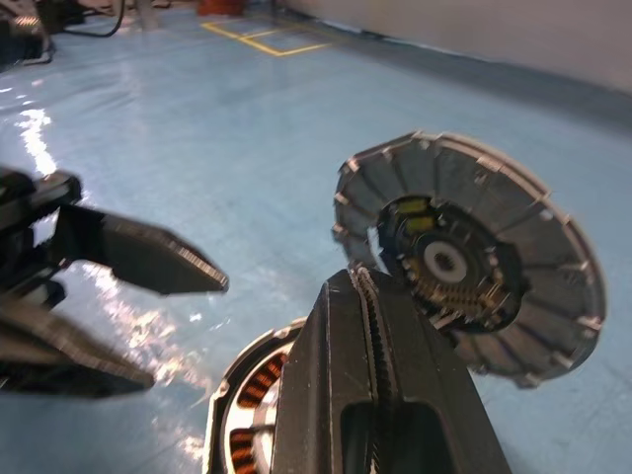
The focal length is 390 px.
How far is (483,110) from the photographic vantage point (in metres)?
0.467

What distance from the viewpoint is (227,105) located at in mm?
486

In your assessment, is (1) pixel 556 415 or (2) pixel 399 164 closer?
(2) pixel 399 164

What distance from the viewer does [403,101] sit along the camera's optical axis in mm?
490

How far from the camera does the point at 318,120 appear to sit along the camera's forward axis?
44.2 cm

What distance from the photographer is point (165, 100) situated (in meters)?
0.508

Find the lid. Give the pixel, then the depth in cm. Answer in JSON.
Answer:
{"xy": [472, 260], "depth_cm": 11.9}

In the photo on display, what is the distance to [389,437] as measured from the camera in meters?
0.062

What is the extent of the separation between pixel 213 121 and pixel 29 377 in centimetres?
37.7

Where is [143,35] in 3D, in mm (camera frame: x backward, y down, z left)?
(-831, -435, 362)

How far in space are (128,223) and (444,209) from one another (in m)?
0.115

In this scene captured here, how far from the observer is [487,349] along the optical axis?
130 mm

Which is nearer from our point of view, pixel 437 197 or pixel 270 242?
pixel 437 197

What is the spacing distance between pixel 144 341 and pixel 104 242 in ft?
0.252

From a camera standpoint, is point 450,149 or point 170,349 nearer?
point 450,149

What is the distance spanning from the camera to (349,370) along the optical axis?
0.064 meters

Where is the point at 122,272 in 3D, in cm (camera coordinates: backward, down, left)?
(-15.7, 1.4, 7.6)

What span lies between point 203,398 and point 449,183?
0.483ft
